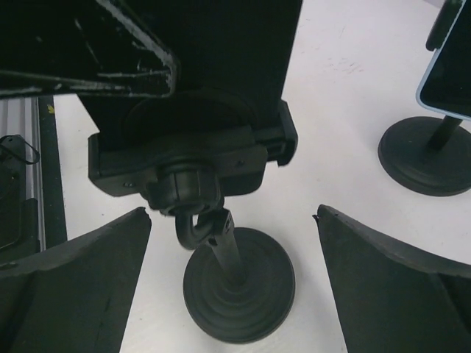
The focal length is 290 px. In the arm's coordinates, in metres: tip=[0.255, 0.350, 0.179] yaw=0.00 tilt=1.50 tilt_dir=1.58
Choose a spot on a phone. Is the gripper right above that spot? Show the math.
Phone: pixel (444, 92)
Going straight down, the gripper lands at: (233, 214)
Offset right in the picture ≈ 0.165 m
Offset up in the picture ≈ 0.117 m
Picture right, in the arm's axes = (cos(yaw), sin(yaw)) = (cos(0.00), sin(0.00)) = (1.000, 0.000)
Picture up, in the arm's axes = (-sin(yaw), cos(yaw)) = (0.000, 1.000)
Move = offset right * picture right + offset up * picture up = 0.165 * (1.000, 0.000) + 0.117 * (0.000, 1.000) = (0.165, 0.117) m
Goal = tip + move = (0.255, 0.350) + (0.165, 0.117) = (0.420, 0.467) m
Distance to move = sqrt(0.165^2 + 0.117^2) = 0.202 m
Lined up (within 0.02 m)? 0.202 >= 0.02, so no
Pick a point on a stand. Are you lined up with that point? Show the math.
Stand: pixel (424, 151)
Going straight down, the gripper lands at: (233, 214)
Offset right in the picture ≈ 0.204 m
Offset up in the picture ≈ 0.149 m
Picture right, in the arm's axes = (cos(yaw), sin(yaw)) = (cos(0.00), sin(0.00)) = (1.000, 0.000)
Picture up, in the arm's axes = (-sin(yaw), cos(yaw)) = (0.000, 1.000)
Move = offset right * picture right + offset up * picture up = 0.204 * (1.000, 0.000) + 0.149 * (0.000, 1.000) = (0.204, 0.149) m
Goal = tip + move = (0.255, 0.350) + (0.204, 0.149) = (0.459, 0.499) m
Distance to move = sqrt(0.204^2 + 0.149^2) = 0.253 m
Lined up (within 0.02 m)? 0.253 >= 0.02, so no
